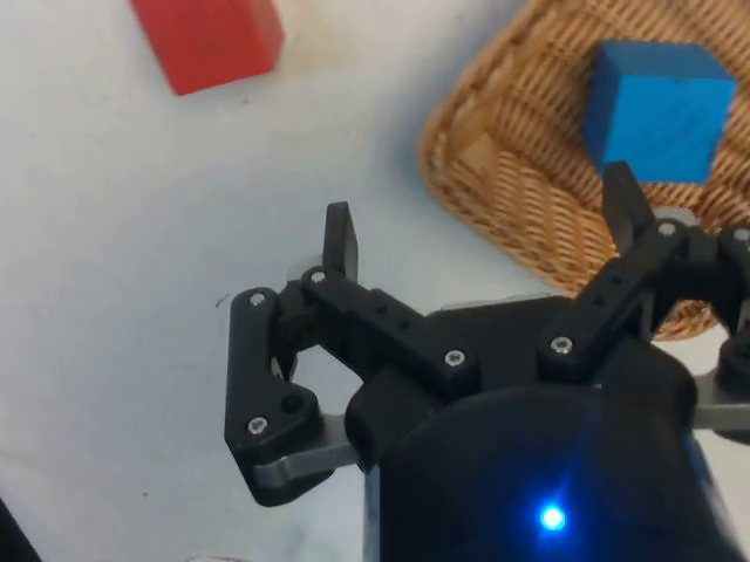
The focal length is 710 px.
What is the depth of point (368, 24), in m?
0.355
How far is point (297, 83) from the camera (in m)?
0.374
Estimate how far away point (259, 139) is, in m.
0.393
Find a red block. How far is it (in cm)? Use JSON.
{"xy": [211, 41], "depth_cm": 31.2}
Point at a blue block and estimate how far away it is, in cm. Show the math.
Pixel: (656, 108)
Edge pixels: (587, 103), (727, 120)
Size in pixels = √((727 − 587)² + (120 − 103)²) = 141 px
Actual size ≈ 6.7 cm
Depth = focal length × actual size ÷ size in pixels = 710 × 6.7 ÷ 141 = 33.7 cm
